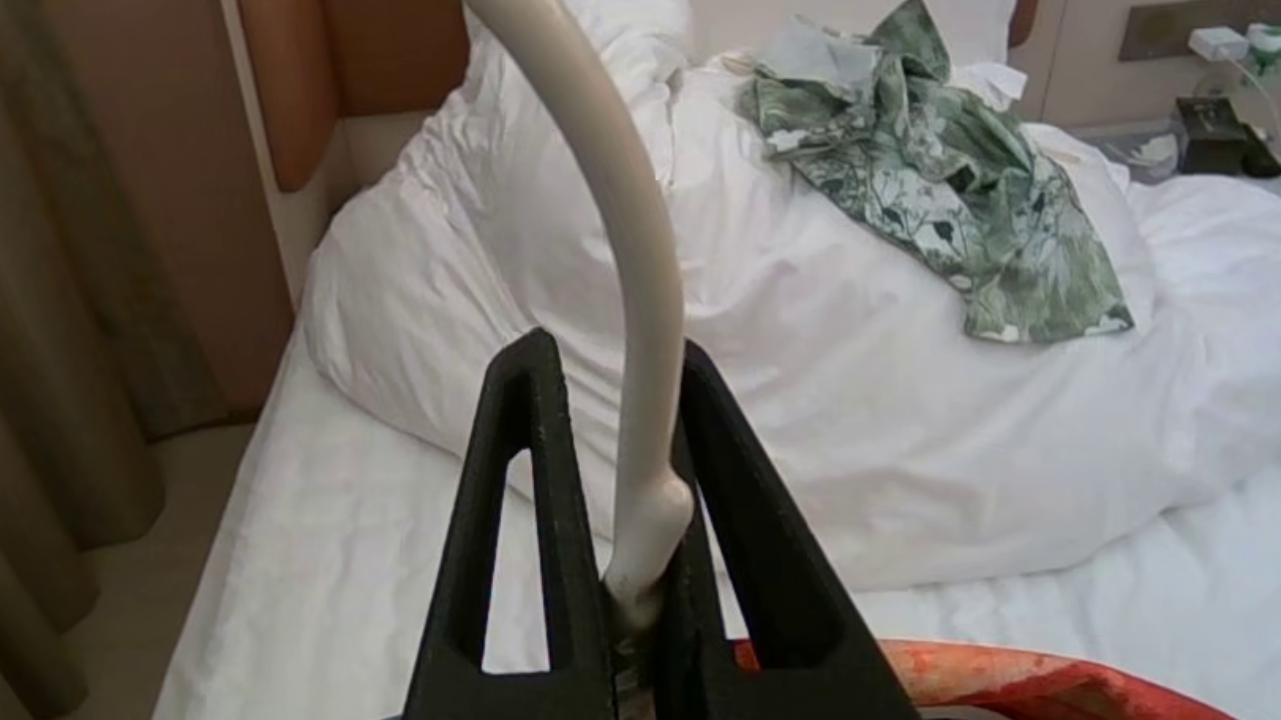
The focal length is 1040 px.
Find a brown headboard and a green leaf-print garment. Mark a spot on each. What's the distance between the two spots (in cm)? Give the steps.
Brown headboard: pixel (353, 13), depth ≈ 154.6 cm
Green leaf-print garment: pixel (921, 160), depth ≈ 93.5 cm
Offset in the image plane ≈ 71.3 cm
Depth offset = 154.6 − 93.5 = 61.1 cm
Straight-line distance = √(offset in the image plane² + depth offset²) = √(71.3² + 61.1²) = 93.9 cm
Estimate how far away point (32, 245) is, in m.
1.807
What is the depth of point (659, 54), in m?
1.049
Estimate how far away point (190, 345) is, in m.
2.142
